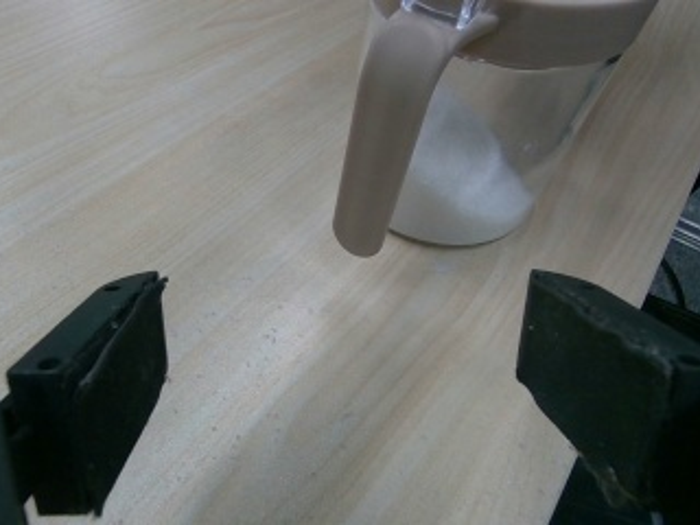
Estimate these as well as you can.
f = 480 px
Q: Is the jar seen at (488,132) less than 7.9 cm away from where the picture was taken? True or false?
A: False
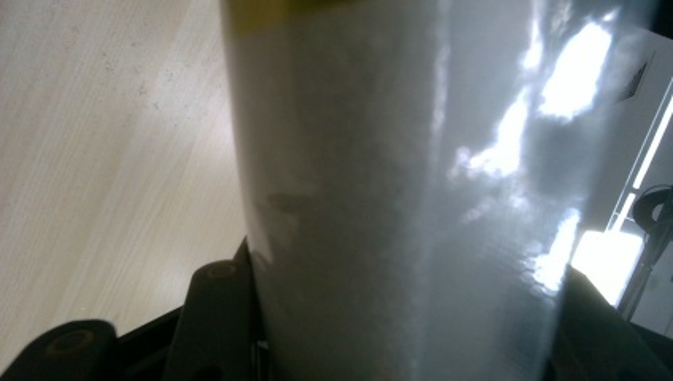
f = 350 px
Q: Is the point at (148,84) less than 13 cm away from where the picture was taken? True or false?
A: False
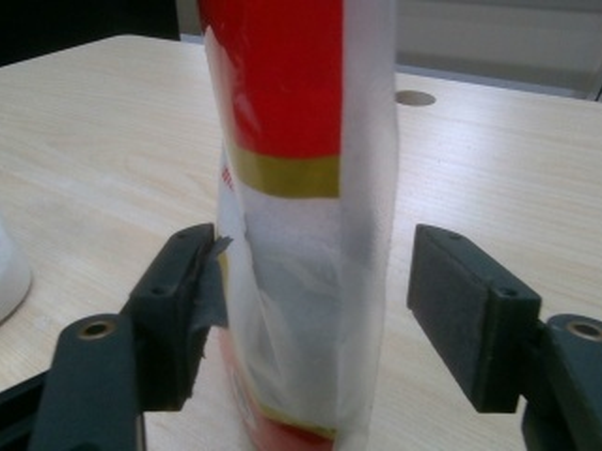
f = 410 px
Q: Is the point at (578,166) less than 50 cm away from where the picture was taken? True or false?
A: True
